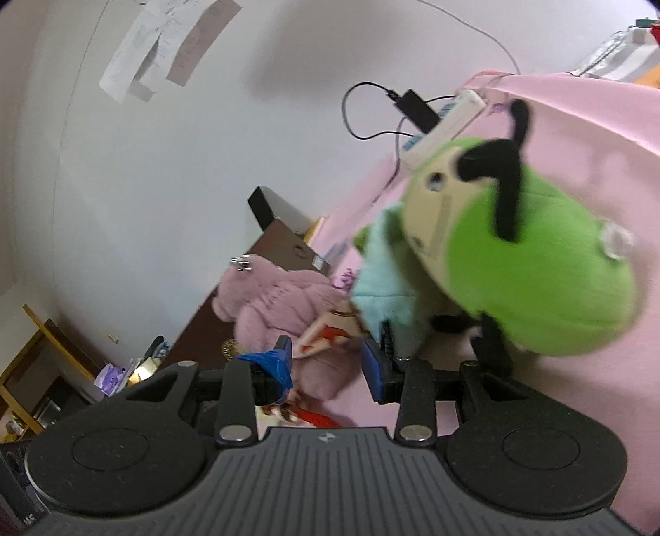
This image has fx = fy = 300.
How far off is the mauve plush seen at (281, 301) from whoever took this picture in cm? Leave out the unit. 23.6
How far off is the doll seen at (536, 256) from whoever took this picture in cm? Leave out the unit. 7.2
How far off is pixel (304, 388) from whoever took this picture in cm? Leave out the unit. 20.0
How far off is pixel (524, 375) from whoever took this picture in cm? Leave out the unit. 10.1
